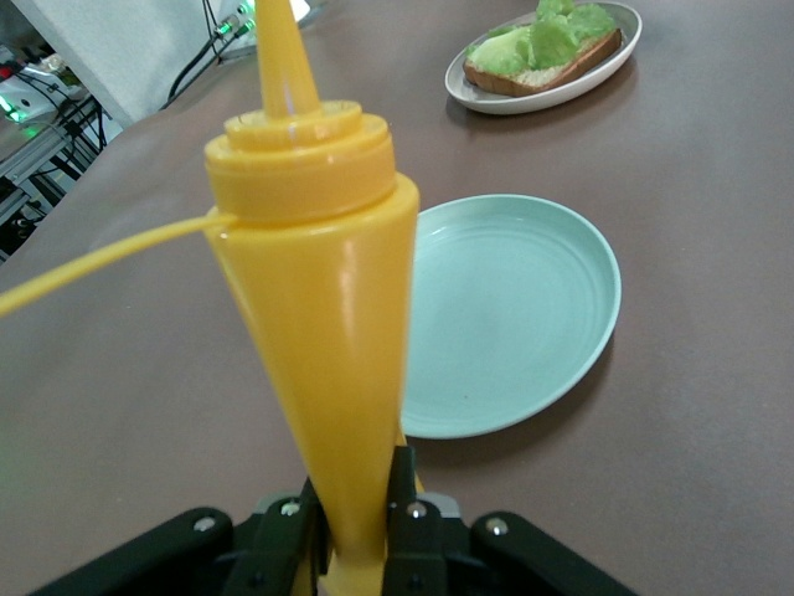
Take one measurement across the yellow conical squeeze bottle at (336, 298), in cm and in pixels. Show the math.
True size ≈ 3.2 cm
Endpoints: (236, 298), (408, 298)
Size in pixels = 408 - 236 = 172 px
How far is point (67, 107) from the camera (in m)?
1.414
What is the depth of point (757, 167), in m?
0.325
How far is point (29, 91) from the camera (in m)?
1.406
